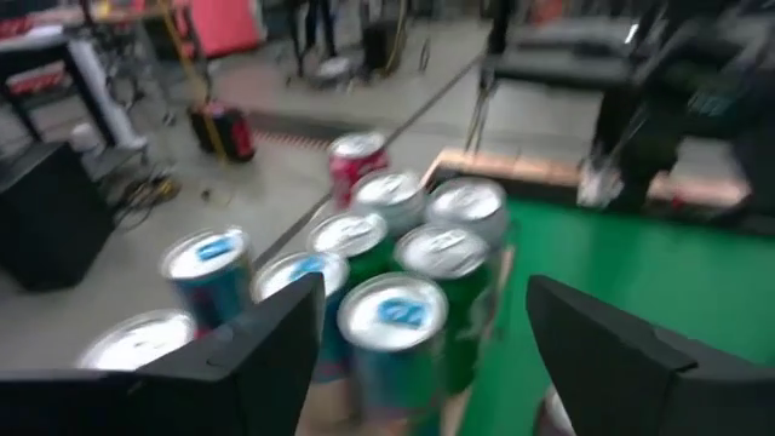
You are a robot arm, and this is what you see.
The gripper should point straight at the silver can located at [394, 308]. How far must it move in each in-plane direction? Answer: left: 0.9 cm, down: 5.4 cm
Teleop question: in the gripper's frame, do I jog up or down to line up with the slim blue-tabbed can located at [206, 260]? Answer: down
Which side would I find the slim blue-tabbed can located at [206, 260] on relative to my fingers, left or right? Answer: left
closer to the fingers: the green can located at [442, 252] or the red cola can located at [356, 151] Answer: the green can
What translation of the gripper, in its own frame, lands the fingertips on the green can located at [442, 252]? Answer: right: 2.1 cm, down: 4.6 cm, forward: 12.5 cm
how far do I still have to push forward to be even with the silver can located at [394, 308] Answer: 7.5 cm
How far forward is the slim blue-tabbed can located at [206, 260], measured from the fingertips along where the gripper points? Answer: 12.0 cm
